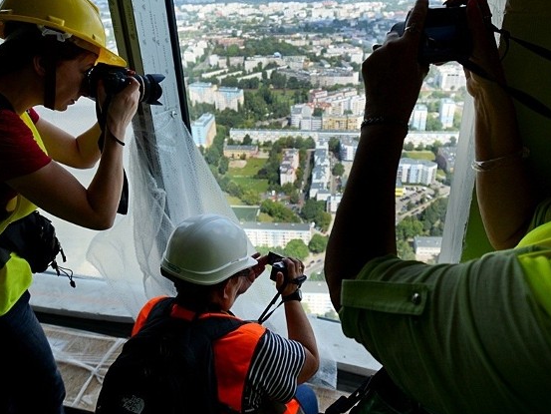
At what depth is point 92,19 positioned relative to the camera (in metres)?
1.21

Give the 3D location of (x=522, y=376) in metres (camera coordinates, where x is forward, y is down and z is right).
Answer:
(0.40, 0.16, 0.23)

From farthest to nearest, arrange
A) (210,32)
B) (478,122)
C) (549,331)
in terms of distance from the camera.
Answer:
(210,32) → (478,122) → (549,331)

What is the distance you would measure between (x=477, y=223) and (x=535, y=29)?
0.48m

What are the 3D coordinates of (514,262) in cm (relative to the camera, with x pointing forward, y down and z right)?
(45, 6, 25)

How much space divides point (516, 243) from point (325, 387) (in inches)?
47.7

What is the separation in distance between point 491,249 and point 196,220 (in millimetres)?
824

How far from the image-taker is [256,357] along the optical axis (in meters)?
1.10

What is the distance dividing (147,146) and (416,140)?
2.99 ft

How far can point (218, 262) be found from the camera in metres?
1.25

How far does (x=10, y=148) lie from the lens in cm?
102

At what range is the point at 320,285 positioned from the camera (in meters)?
1.76

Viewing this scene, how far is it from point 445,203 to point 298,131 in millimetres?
550

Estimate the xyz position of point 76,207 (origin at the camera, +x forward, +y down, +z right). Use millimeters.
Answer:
(1081, -2, -463)

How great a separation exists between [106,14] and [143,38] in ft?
0.45

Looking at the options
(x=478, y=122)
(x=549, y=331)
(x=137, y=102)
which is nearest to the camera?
(x=549, y=331)

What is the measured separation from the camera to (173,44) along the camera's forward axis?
151cm

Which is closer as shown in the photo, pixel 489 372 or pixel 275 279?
pixel 489 372

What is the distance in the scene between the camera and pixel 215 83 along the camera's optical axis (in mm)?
1557

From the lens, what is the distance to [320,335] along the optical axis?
1.81 meters

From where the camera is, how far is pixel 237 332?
112cm

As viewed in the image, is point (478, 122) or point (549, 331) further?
point (478, 122)
